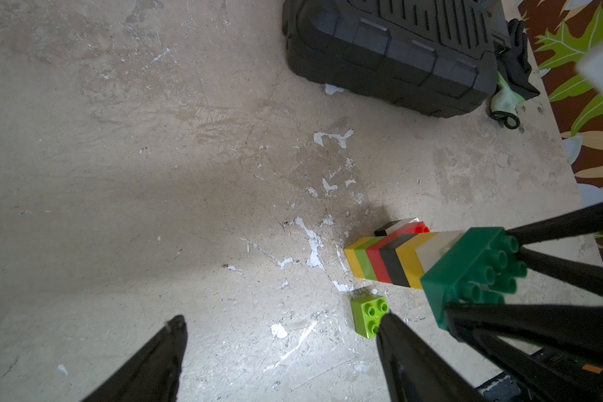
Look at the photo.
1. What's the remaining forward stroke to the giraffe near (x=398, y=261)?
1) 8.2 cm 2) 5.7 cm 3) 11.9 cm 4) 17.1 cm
1) 8.2 cm
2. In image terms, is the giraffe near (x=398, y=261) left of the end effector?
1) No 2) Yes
1) No
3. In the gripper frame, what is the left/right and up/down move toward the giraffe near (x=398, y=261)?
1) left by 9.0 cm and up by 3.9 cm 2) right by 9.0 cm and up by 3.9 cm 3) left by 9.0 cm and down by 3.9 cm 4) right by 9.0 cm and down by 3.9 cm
4) right by 9.0 cm and down by 3.9 cm
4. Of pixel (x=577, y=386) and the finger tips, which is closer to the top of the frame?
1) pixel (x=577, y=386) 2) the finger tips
2) the finger tips
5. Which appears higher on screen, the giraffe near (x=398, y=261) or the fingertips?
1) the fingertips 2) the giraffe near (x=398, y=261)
2) the giraffe near (x=398, y=261)
